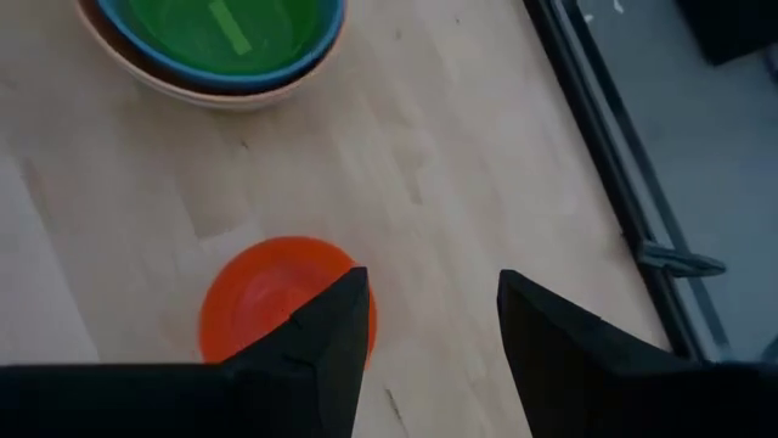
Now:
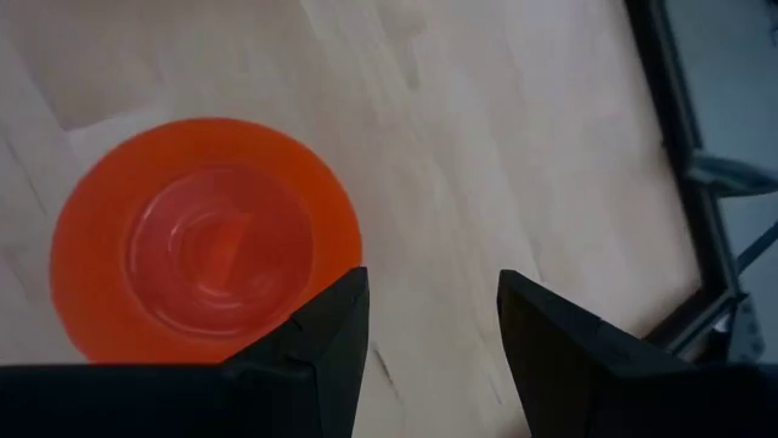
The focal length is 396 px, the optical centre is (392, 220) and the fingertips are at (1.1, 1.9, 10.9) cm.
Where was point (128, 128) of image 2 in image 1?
[235, 240]
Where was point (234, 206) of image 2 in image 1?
[294, 286]
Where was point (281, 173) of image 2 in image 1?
[325, 266]
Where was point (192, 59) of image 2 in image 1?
[273, 193]
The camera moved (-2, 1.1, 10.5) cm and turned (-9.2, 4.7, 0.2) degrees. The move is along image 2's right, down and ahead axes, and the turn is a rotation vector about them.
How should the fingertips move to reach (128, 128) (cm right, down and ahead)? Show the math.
Same point in image 1: (235, 240)
Lens distortion: small
With the camera's turn undone = (235, 240) rotated by (9.2, -4.7, -0.2) degrees = (195, 176)
Disparity in x = 195 - 128 = 67 px
Pixels from centre = 195 - 392 = -197 px
Depth = (focal length * move right - pixels from centre * move ahead) / disparity = (396 * (-2) - (-197) * 10.5) / 67 = (-792 - (-2068.5)) / 67 = 1276.5 / 67 = 19.1 cm
Right of the camera ~ -12.9 cm
Down from the camera ~ -4.5 cm
Offset = (right, down, depth) - fingertips = (-12.9, -4.5, 19.1) - (1.1, 1.9, 10.9) = (-14.0, -6.4, 8.2) cm
Between the fingers? no
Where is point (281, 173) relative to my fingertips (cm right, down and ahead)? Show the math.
Same point in image 1: (325, 266)
Lens distortion: small
With the camera's turn undone = (325, 266) rotated by (9.2, -4.7, -0.2) degrees = (292, 203)
Disparity in y = 203 - 173 = 30 px
Pixels from centre = 203 - 220 = -17 px
Depth = (focal length * move down - pixels from centre * move ahead) / disparity = (396 * 1.1 - (-17) * 10.5) / 30 = (435.6 - (-178.5)) / 30 = 614.1 / 30 = 20.5 cm
Right of the camera = (x - centre x) * depth / focal length = (281 - 392) * 20.5 / 396 = -5.7 cm
Down from the camera = (y - centre y) * depth / focal length = (173 - 220) * 20.5 / 396 = -2.4 cm
Offset = (right, down, depth) - fingertips = (-5.7, -2.4, 20.5) - (1.1, 1.9, 10.9) = (-6.8, -4.3, 9.6) cm
Between the fingers? no
